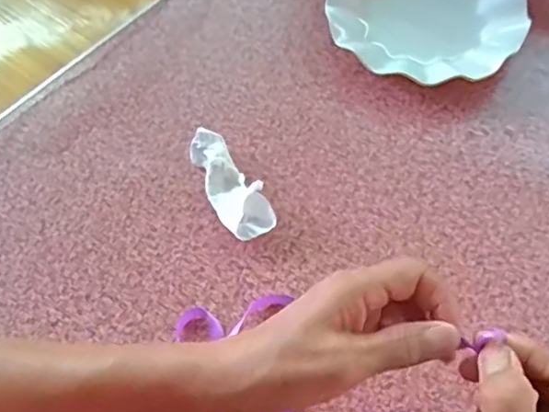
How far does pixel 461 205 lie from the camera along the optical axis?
0.439 metres

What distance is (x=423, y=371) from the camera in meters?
0.369

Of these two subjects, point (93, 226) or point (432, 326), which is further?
point (93, 226)

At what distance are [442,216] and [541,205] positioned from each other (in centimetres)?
8.0

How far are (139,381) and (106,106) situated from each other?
0.300 m

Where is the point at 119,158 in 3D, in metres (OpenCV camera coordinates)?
(-0.135, -0.039, 0.470)

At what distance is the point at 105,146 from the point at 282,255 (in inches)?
7.40

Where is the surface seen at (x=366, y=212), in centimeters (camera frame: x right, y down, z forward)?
(7.4, 0.7, 43.9)

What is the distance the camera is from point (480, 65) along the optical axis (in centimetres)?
49.9

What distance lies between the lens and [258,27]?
552 millimetres

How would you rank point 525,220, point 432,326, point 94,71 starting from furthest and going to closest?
point 94,71, point 525,220, point 432,326

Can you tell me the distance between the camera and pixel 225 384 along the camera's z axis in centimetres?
26.5

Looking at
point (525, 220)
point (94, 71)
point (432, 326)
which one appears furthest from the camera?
point (94, 71)

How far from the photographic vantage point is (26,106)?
50.2 cm

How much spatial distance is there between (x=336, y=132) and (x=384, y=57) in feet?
0.291

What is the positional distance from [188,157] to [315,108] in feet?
0.404

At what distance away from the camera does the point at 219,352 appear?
27.5 centimetres

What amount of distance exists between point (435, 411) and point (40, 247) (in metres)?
0.322

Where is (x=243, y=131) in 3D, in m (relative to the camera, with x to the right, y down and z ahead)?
(-0.028, -0.064, 0.482)

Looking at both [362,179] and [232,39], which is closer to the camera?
[362,179]

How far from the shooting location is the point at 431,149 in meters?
0.470

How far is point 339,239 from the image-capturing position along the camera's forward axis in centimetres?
42.6

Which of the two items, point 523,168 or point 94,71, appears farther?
point 94,71
